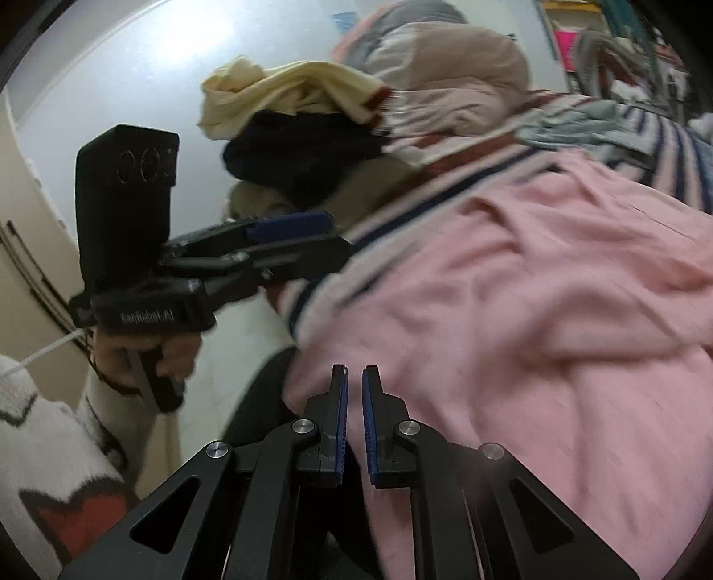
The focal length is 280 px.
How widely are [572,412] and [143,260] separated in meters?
0.252

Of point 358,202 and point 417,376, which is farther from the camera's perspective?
point 358,202

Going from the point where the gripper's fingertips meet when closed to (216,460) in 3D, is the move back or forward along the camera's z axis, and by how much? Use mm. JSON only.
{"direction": "back", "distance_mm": 68}

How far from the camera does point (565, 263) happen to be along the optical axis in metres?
0.156

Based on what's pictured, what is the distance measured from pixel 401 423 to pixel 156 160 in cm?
19.6

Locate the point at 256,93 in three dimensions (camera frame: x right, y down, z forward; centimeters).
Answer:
(-11.2, -25.4, 24.5)

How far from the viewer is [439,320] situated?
0.571 feet

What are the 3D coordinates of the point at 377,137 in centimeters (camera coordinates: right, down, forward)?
(4.0, -23.8, 34.0)

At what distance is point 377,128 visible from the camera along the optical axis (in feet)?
1.032

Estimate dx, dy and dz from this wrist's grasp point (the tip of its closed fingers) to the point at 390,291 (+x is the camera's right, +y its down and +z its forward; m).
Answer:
(0.029, -0.046, 0.076)

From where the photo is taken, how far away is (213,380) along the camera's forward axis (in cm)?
107.5

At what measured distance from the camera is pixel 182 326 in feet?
0.314

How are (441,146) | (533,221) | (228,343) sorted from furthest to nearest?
(228,343) > (441,146) > (533,221)

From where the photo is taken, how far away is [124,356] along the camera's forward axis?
0.149 metres

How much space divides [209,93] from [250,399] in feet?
1.298

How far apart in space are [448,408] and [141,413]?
0.249m

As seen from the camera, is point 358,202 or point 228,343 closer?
point 358,202

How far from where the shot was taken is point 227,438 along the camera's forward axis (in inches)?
12.13

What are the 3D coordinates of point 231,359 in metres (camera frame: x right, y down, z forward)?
(-0.523, 0.248, 1.126)

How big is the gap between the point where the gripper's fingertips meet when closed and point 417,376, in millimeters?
52

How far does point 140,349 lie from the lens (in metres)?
0.140

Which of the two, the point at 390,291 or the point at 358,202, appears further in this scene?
the point at 358,202

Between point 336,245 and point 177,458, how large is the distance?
115.7cm

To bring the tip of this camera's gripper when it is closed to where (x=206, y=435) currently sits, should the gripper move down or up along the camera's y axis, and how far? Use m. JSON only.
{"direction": "down", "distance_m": 0.465}

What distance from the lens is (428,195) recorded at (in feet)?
1.072

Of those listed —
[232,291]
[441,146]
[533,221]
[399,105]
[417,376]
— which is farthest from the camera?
[399,105]

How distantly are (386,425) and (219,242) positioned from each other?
15.8cm
